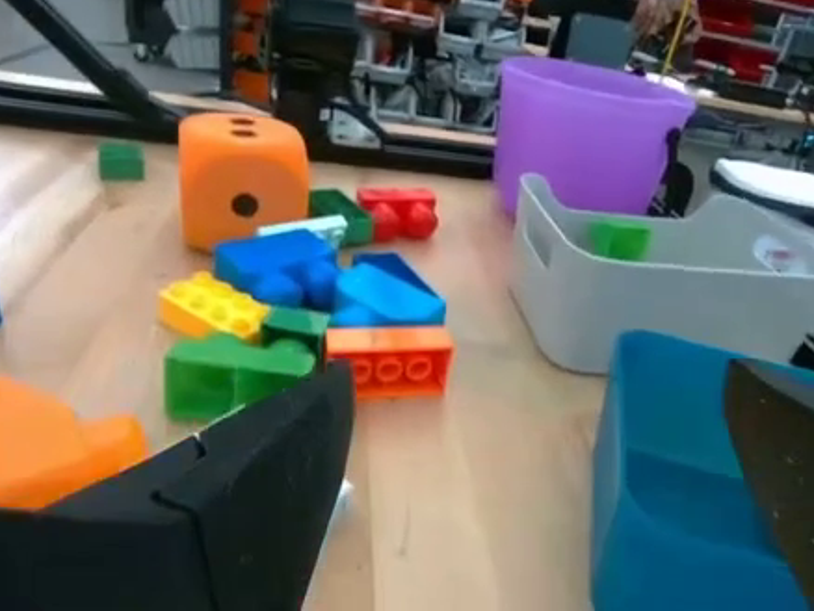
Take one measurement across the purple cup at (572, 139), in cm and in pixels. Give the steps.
Actual span ~ 15.4 cm
Opposite edges: (496, 133), (672, 148)
Span in the image = sqrt((672 - 496)**2 + (148 - 133)**2) = 177 px
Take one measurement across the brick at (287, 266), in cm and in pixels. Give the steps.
Actual span ~ 7.2 cm
Opposite edges: (213, 256), (337, 273)
Span in the image = sqrt((337 - 213)**2 + (273 - 256)**2) = 125 px
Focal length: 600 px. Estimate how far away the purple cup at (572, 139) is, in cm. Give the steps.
Distance from the camera = focal length * actual span / span in the image = 600 * 15.4 / 177 = 52.2 cm
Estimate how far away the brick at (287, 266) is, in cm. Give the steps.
Distance from the camera = focal length * actual span / span in the image = 600 * 7.2 / 125 = 34.6 cm
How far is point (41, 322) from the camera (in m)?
0.32
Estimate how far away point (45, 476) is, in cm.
20.4
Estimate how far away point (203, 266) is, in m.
0.40
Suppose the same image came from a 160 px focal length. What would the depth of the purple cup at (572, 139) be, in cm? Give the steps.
Distance from the camera = focal length * actual span / span in the image = 160 * 15.4 / 177 = 13.9 cm
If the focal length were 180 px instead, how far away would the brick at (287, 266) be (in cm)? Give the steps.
Distance from the camera = focal length * actual span / span in the image = 180 * 7.2 / 125 = 10.4 cm
